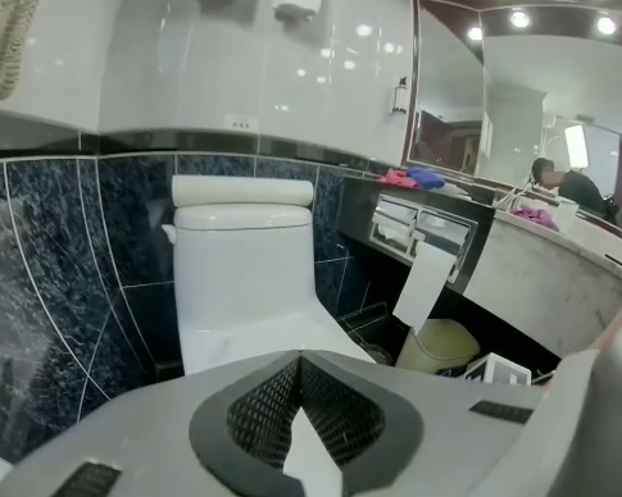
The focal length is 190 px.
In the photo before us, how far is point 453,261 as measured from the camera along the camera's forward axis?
0.415m

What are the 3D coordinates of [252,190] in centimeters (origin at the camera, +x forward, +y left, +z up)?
(52.3, 16.5, 16.6)

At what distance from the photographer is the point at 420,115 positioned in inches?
30.98

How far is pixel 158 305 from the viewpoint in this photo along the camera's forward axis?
0.549 metres

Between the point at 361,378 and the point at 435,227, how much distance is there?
511 millimetres

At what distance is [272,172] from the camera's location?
23.39 inches

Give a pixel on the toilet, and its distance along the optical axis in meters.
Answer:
(239, 282), 0.449 meters

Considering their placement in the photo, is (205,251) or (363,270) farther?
(363,270)

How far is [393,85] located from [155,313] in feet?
4.336

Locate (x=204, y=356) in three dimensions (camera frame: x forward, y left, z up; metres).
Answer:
(0.367, 0.238, -0.245)

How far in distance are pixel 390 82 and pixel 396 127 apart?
202mm

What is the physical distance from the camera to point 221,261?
41.6 cm

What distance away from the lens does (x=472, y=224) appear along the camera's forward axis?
38.4cm

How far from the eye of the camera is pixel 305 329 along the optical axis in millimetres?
489

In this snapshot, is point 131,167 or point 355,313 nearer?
point 131,167

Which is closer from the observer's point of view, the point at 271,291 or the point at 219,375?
the point at 219,375

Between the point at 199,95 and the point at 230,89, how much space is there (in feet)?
0.287

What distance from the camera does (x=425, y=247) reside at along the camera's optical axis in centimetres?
47.8
